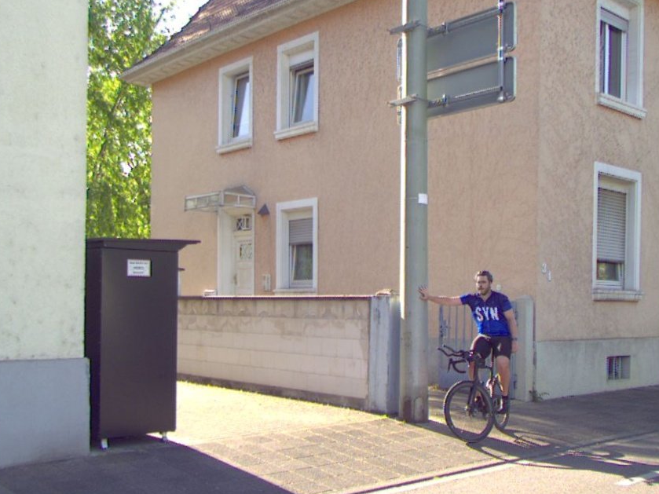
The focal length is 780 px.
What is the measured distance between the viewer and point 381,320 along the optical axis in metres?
10.0

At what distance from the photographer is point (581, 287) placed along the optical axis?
13.2m

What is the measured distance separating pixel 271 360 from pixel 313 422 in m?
2.78

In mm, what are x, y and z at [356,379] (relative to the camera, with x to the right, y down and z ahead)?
(343, 1691, 10264)

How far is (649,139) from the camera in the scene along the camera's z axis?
49.1 ft

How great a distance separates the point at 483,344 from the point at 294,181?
803cm

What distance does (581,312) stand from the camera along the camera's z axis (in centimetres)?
1318

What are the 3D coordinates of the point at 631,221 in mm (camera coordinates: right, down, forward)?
(5536, -424, 14803)

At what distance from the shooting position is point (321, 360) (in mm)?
10802

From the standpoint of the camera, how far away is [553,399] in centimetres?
1203

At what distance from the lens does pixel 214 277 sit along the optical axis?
18.7 meters

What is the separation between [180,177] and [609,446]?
537 inches

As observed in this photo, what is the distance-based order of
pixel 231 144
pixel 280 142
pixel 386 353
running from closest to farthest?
pixel 386 353
pixel 280 142
pixel 231 144

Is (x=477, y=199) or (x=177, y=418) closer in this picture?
(x=177, y=418)

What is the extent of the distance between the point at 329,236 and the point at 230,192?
3406mm

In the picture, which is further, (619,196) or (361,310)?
(619,196)

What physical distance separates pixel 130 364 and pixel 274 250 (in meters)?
9.83

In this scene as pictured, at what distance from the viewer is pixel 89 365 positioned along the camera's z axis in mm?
7005

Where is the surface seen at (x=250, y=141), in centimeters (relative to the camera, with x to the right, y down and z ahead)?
(-180, -227, 1776)

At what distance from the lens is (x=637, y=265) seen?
14713 millimetres

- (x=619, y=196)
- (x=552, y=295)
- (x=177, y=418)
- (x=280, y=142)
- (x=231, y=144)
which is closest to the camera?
(x=177, y=418)

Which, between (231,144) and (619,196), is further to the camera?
(231,144)

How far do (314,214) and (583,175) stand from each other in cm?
533
